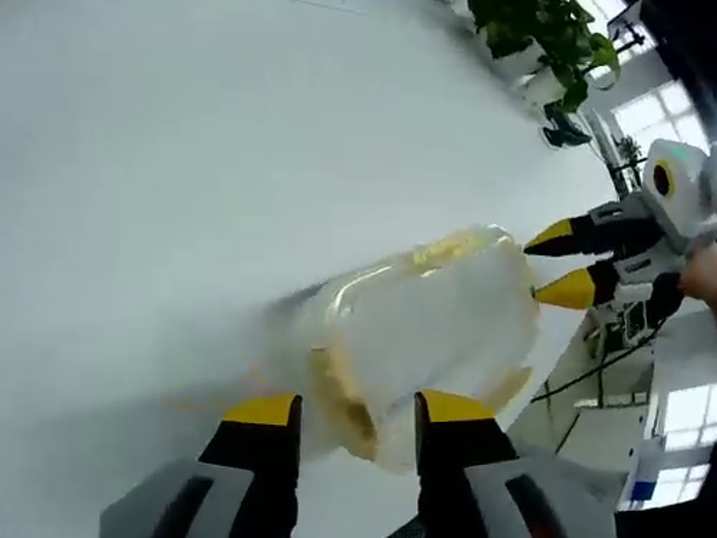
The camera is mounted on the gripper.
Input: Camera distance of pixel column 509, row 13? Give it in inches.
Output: 13.8 in.
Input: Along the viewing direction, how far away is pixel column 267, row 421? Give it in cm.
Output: Approximately 8.6 cm.
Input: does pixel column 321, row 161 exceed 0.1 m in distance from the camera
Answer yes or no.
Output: yes
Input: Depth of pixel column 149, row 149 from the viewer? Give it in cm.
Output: 16.1 cm from the camera.
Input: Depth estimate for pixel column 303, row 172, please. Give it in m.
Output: Somewhere near 0.219 m.
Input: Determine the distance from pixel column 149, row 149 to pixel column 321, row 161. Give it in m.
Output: approx 0.134 m
